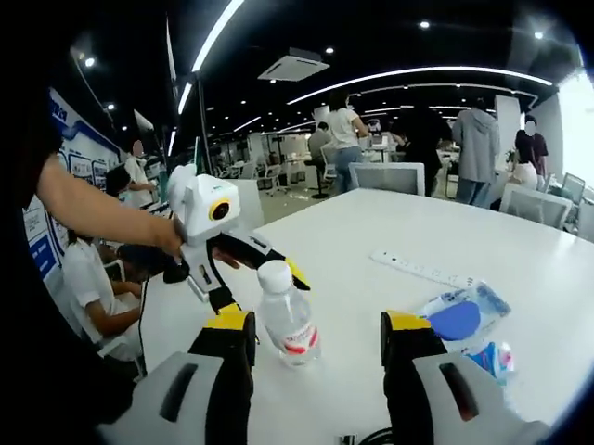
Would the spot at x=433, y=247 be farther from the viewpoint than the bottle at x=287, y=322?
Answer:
yep
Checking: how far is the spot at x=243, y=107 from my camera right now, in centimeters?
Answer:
I'd estimate 467.2 centimeters.
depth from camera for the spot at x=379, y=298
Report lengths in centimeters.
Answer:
I'd say 35.2 centimeters.
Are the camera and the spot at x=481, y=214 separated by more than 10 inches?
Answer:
yep
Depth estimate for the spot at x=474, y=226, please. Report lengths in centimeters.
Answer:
Depth: 52.7 centimeters.
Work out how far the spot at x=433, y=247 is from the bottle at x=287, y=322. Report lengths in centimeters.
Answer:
Around 46.5 centimeters, point to point.
